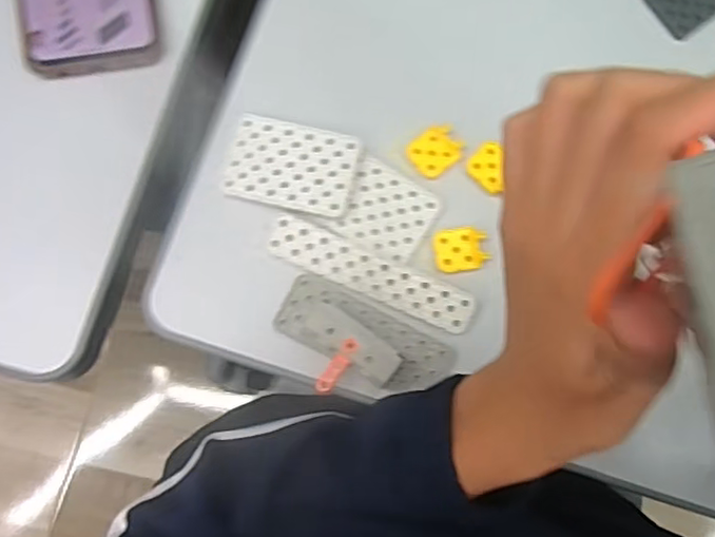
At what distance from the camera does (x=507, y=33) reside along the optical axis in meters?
0.434

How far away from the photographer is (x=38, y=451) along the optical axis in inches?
40.21

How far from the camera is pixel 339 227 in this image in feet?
1.244

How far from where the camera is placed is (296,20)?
43.6cm

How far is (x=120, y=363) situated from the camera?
99.9 centimetres

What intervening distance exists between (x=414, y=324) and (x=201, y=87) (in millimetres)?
205

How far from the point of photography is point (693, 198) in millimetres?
115

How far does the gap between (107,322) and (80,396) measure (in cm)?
66.4

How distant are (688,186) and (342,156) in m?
0.279

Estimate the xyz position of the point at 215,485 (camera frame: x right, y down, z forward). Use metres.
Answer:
(-0.072, 0.117, 0.344)

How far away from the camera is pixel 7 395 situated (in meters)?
1.001

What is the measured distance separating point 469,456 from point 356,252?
167mm

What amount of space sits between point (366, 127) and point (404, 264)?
0.133 meters

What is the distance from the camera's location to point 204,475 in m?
0.362

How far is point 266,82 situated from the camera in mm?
443

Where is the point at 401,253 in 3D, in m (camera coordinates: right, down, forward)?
(0.029, -0.007, 0.375)

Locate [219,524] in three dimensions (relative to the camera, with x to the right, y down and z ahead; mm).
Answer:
(-65, 128, 318)
